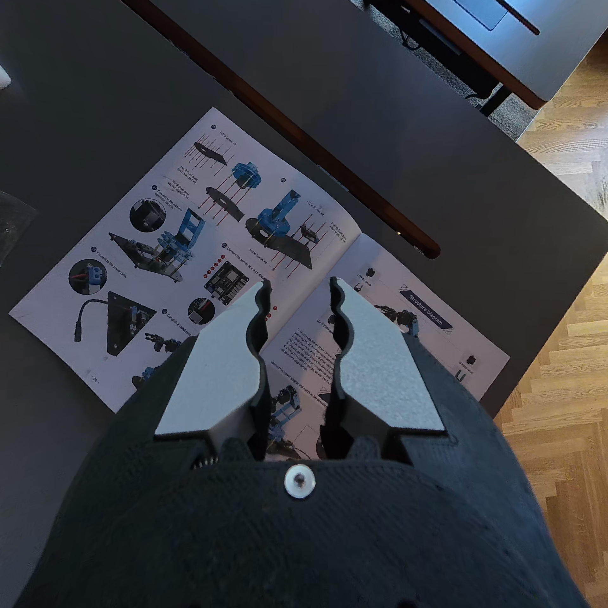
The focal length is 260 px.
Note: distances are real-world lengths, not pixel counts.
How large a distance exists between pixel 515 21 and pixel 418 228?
1058 mm

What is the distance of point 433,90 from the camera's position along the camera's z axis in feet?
0.96

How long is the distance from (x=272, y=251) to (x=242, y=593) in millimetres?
239

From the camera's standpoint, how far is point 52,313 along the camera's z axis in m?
0.24

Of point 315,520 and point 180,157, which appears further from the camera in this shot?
point 180,157

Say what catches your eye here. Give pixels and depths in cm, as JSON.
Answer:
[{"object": "open instruction booklet", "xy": [210, 250], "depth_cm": 25.3}]

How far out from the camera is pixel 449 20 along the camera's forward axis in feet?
2.50

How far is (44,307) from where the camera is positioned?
0.793ft

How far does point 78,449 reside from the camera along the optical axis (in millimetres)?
235

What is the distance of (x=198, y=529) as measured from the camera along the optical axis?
4.4 cm

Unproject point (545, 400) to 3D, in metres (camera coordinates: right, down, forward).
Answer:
(1.327, 0.532, 1.402)

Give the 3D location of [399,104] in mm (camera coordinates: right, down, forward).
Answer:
(108, -226, 289)

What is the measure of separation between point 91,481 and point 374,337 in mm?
84

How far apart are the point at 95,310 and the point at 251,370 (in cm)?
24.7

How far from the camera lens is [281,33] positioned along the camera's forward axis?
0.927 ft

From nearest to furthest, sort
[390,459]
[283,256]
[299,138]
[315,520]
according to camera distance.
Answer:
[315,520] → [390,459] → [283,256] → [299,138]

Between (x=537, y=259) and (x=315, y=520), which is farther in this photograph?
(x=537, y=259)

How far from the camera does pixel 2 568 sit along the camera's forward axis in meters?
0.22
